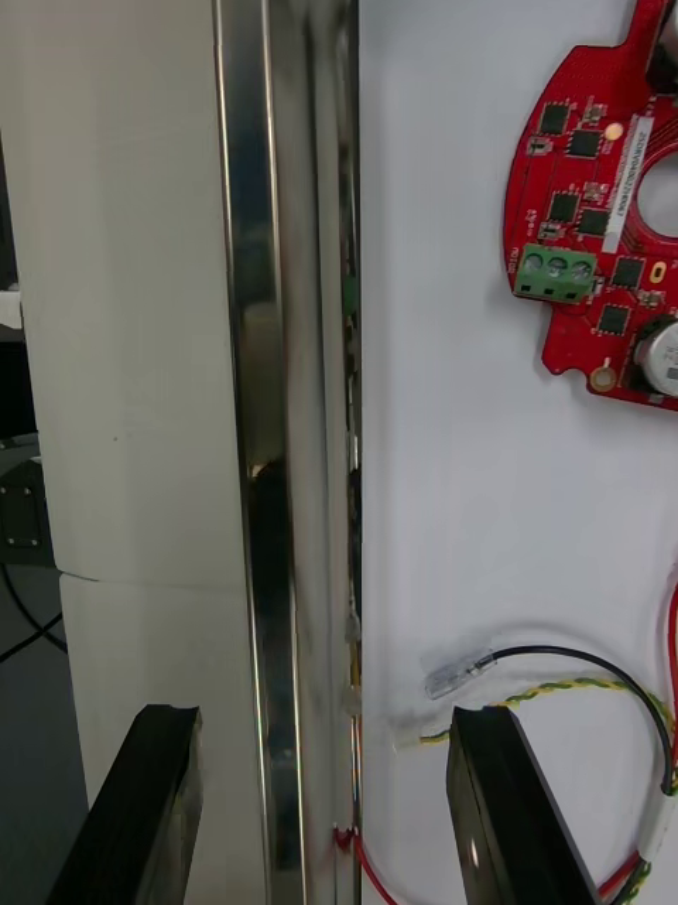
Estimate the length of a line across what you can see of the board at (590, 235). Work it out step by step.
Real span ≈ 7.4 cm
Endpoints: (590, 47), (590, 390)
Apparent span = 390 - 47 = 343 px
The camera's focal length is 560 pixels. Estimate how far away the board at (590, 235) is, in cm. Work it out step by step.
Depth = focal length × real span / apparent span = 560 × 7.4 / 343 = 12.1 cm
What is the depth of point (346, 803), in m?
0.17
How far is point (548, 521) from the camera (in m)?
0.14
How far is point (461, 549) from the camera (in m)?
0.15
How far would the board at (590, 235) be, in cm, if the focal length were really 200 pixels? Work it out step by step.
Depth = focal length × real span / apparent span = 200 × 7.4 / 343 = 4.3 cm
